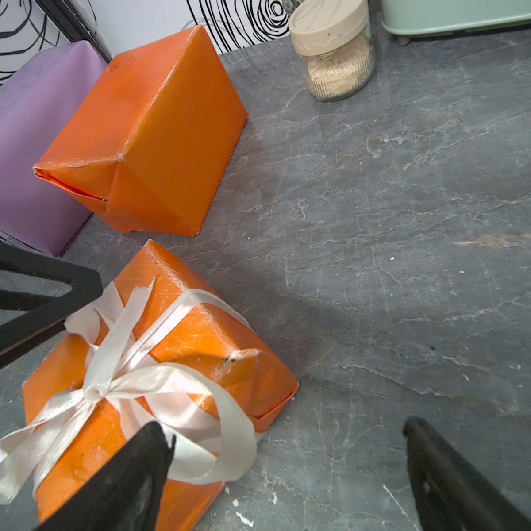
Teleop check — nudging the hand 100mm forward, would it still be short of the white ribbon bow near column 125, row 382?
no
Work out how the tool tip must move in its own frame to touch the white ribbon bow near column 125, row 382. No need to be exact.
left 85mm / down 35mm / forward 52mm
